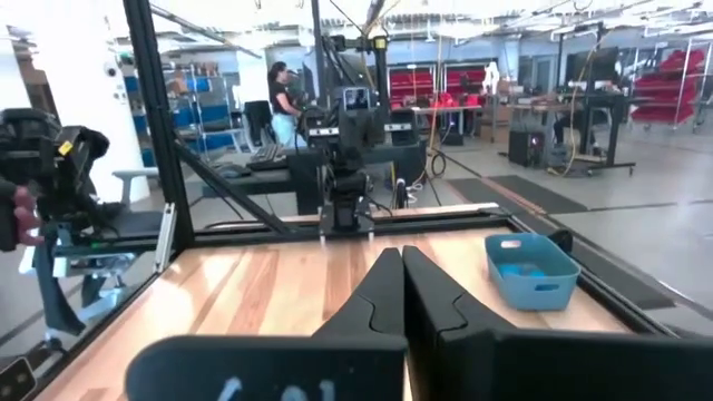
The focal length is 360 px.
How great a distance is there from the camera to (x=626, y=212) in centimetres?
341.2

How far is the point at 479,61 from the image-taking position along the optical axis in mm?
4626

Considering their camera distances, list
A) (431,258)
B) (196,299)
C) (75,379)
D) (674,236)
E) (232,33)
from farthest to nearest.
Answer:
(232,33)
(674,236)
(431,258)
(196,299)
(75,379)

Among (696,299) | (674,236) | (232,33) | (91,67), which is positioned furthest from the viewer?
(232,33)

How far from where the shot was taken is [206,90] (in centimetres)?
437.6

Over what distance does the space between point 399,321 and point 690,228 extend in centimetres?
405.9

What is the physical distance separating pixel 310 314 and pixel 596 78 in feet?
17.522

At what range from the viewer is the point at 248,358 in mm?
35

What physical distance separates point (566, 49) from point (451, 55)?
1.467 meters

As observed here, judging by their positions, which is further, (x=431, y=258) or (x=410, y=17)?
(x=410, y=17)

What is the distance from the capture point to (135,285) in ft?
2.107

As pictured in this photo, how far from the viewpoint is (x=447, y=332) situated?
0.199 feet

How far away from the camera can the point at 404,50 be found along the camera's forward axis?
448.6cm

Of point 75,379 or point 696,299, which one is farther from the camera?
point 696,299

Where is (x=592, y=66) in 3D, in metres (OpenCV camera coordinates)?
(2.950, -1.743, 4.502)

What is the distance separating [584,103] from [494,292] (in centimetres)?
503.4

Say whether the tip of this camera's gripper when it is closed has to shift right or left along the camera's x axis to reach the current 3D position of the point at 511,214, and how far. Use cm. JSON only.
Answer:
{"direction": "right", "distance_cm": 35.7}

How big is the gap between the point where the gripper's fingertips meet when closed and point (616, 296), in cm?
55.5

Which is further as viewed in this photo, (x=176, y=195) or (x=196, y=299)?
(x=176, y=195)

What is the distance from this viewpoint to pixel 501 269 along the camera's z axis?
62.6 cm

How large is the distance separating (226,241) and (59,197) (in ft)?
1.140

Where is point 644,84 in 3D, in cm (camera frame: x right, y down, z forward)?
(360.2, -151.4, 448.6)

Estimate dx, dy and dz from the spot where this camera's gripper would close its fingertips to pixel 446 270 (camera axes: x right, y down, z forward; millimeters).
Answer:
(148, 101, 541)

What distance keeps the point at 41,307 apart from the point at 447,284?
2.784 m

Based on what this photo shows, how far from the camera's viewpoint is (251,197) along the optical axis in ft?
3.984

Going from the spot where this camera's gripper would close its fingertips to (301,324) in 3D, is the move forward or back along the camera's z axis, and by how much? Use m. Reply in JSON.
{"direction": "forward", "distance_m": 0.405}

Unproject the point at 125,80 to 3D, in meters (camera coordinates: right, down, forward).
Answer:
(-2.415, -1.278, 3.689)
